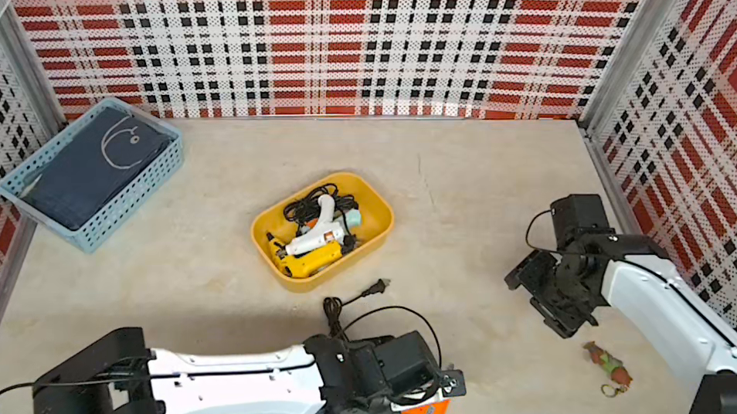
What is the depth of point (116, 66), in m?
1.179
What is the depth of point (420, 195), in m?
1.123
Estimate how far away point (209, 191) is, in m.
1.122
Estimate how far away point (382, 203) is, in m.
1.018
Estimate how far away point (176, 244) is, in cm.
105.4
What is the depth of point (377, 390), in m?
0.602
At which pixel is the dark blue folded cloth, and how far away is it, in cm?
(115, 144), 109.3 cm
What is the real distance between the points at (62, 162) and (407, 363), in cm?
79.5
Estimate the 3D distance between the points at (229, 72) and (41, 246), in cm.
50.6
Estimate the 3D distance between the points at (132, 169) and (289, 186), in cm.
30.2
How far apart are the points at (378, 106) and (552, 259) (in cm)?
57.4
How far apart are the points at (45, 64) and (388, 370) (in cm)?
94.1
